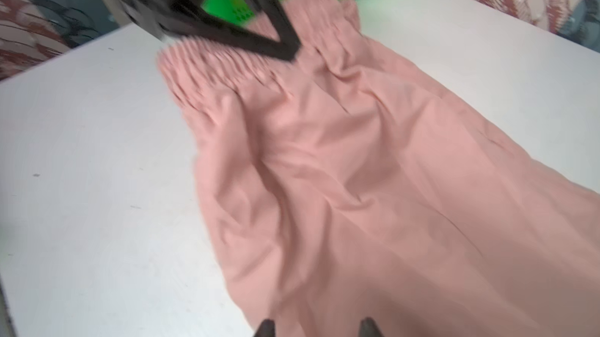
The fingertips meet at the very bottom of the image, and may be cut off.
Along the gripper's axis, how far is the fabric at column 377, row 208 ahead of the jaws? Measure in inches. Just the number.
4.1
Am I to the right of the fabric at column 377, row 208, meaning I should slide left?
No
